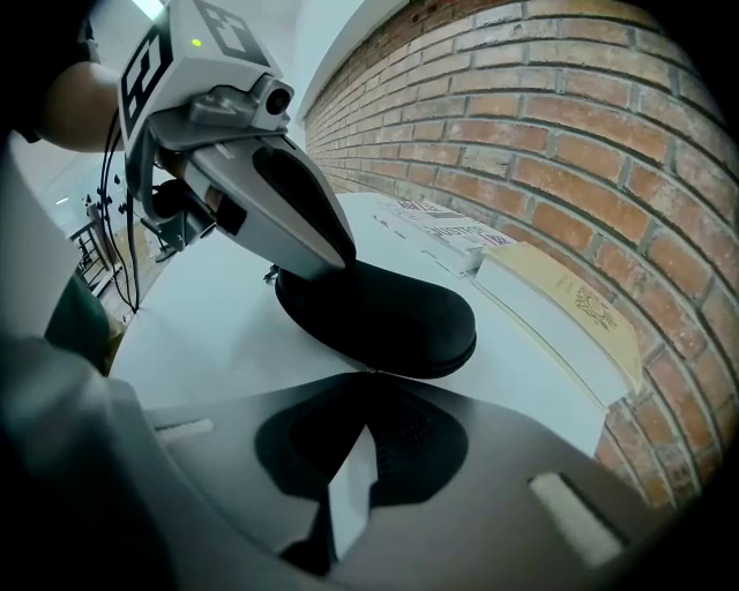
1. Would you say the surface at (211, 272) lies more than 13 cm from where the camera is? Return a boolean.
true
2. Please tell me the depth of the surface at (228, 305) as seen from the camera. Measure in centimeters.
15.7 cm
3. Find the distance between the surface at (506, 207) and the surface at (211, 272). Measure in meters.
0.498 m
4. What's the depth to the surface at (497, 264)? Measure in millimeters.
169 mm
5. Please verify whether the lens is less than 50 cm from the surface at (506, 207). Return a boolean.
true
